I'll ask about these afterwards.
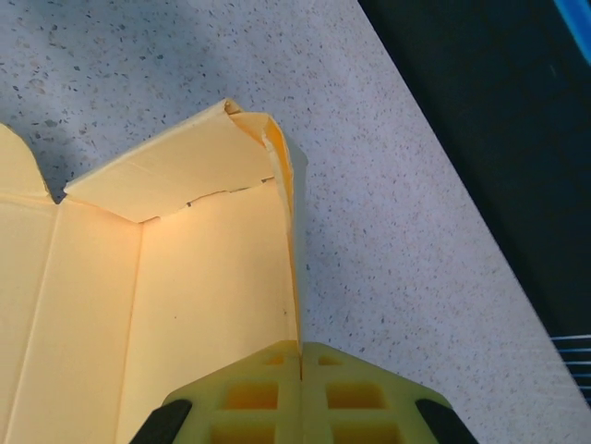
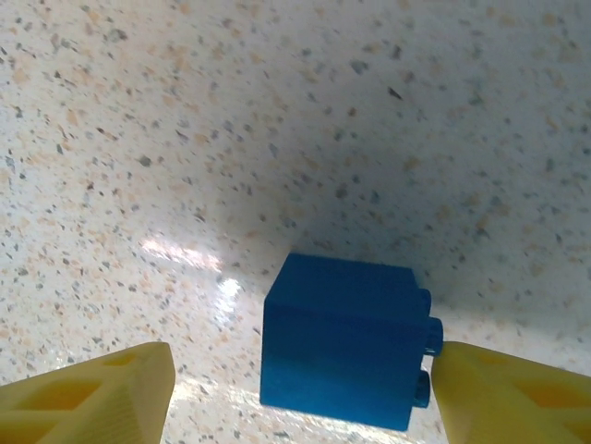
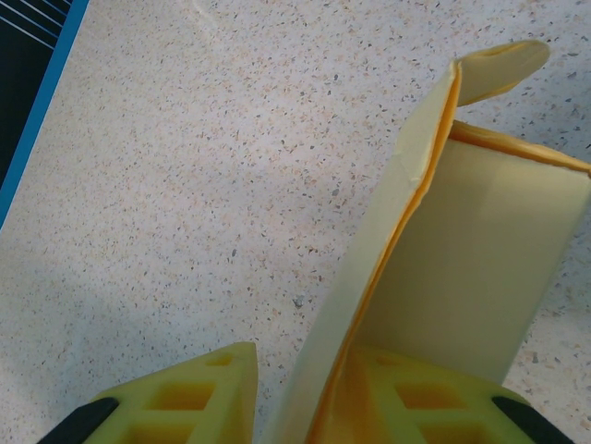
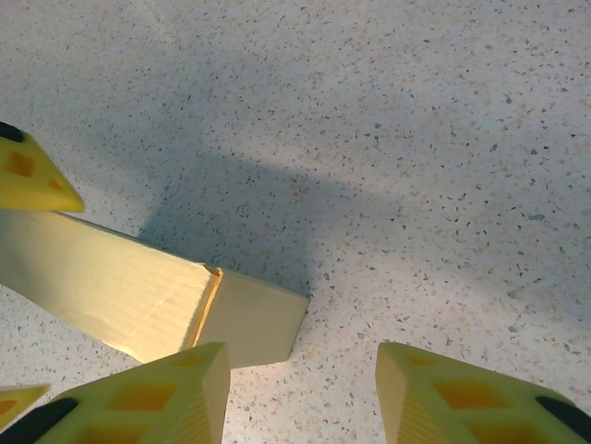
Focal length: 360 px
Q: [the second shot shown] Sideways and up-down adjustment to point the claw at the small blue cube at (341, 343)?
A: Needs 0.9 centimeters right and 1.0 centimeters up to point at the small blue cube at (341, 343).
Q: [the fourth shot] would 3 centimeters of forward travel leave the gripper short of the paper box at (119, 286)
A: Yep
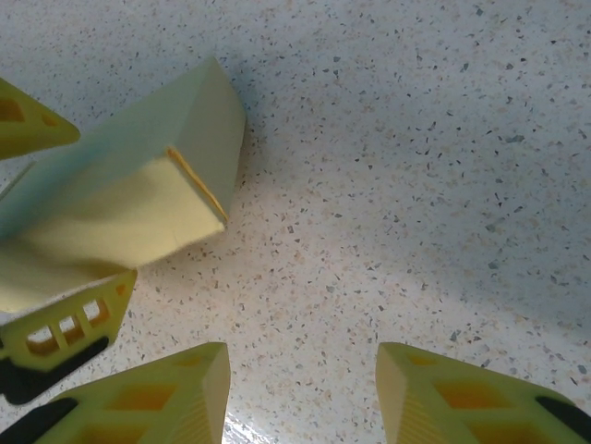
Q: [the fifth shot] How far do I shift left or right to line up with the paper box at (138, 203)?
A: 6.6 centimeters left, approximately.
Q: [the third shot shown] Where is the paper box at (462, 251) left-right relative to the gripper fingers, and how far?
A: Looks like 3.9 centimeters right.
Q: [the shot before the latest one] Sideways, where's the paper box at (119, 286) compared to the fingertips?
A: Best guess: 7.4 centimeters left.
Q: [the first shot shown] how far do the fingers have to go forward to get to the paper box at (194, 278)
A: Around 5.3 centimeters to go.
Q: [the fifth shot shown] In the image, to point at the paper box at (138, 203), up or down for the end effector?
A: The answer is up.
